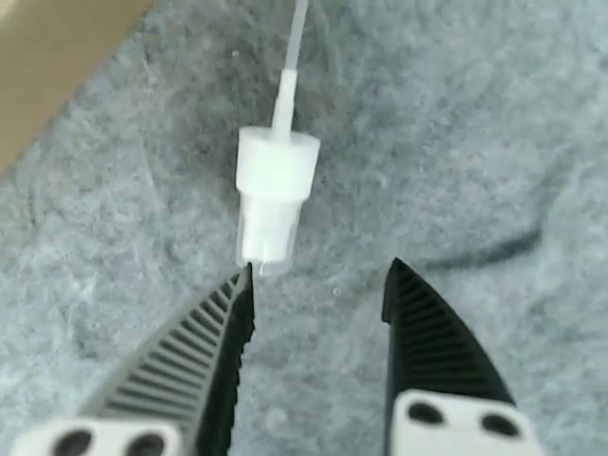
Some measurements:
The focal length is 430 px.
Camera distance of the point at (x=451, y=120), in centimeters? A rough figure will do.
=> 13 centimeters
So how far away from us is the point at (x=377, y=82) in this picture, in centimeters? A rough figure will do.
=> 13 centimeters
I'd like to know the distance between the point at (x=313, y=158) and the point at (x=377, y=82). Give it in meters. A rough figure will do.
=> 0.03 meters
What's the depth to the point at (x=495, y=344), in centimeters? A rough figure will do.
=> 15 centimeters
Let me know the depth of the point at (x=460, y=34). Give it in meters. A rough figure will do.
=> 0.12 meters
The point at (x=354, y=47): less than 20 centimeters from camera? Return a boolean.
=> true
